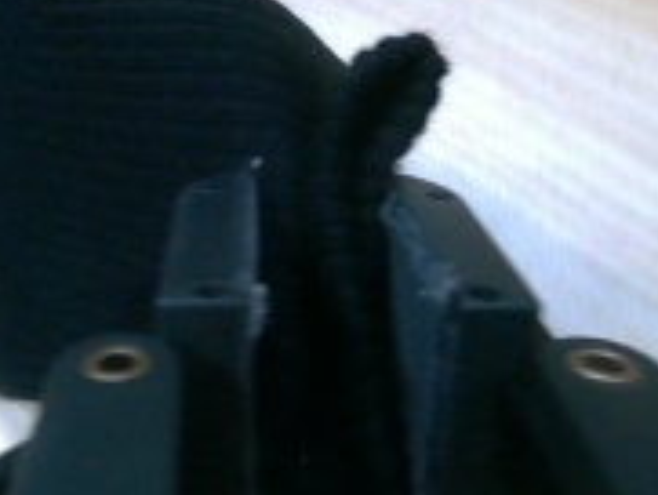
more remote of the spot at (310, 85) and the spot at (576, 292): spot at (576, 292)
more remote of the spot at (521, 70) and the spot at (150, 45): spot at (521, 70)
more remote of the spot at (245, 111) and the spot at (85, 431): spot at (245, 111)
